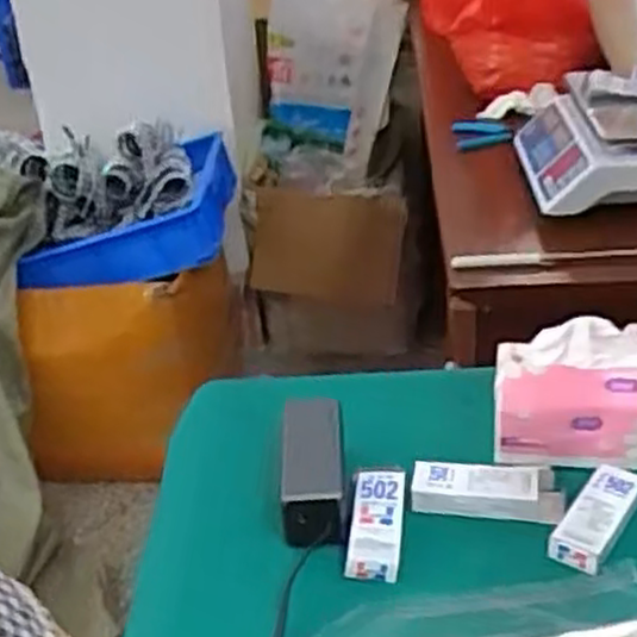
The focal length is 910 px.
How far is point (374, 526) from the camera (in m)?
0.711
